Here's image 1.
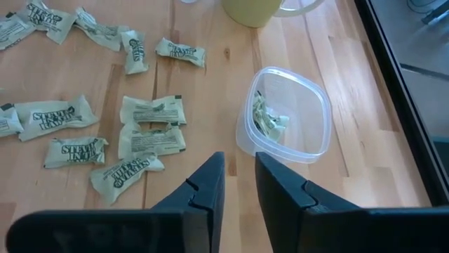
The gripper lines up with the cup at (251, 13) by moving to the right.
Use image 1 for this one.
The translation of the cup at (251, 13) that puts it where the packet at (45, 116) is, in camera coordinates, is 18.6 cm left, 14.1 cm down and 11.3 cm back.
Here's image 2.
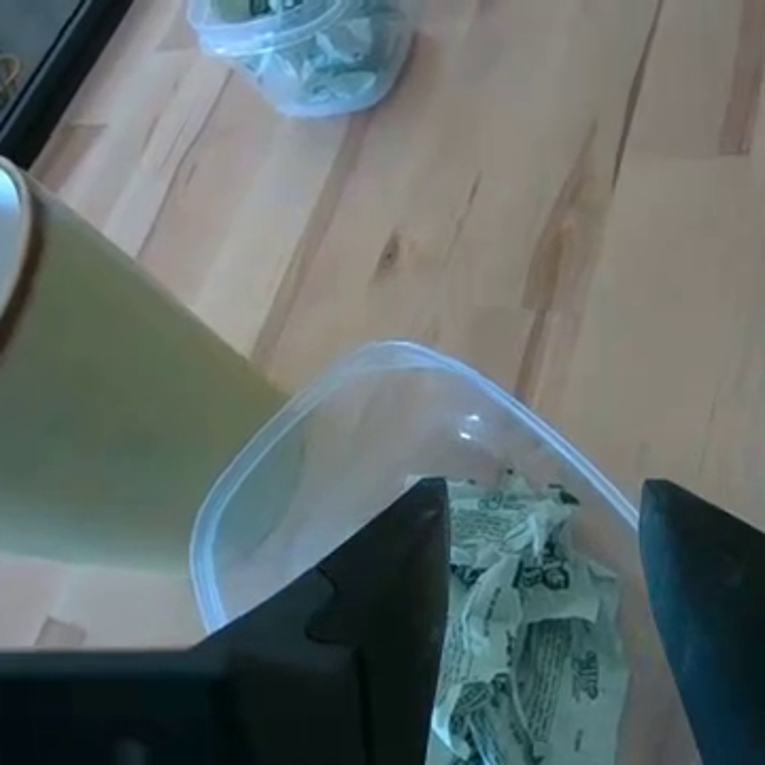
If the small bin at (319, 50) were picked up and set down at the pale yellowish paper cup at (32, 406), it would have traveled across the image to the left.
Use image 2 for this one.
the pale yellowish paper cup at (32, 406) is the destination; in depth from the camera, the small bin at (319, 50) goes closer
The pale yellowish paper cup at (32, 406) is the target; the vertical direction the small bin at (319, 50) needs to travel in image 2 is down.
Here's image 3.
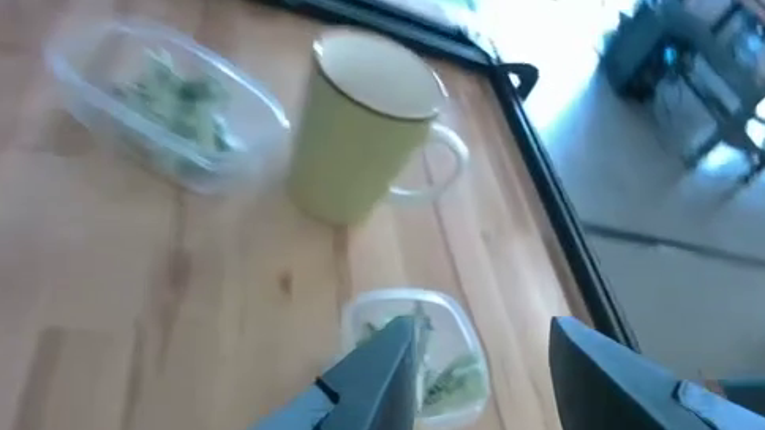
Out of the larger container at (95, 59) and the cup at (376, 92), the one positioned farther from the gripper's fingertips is the larger container.
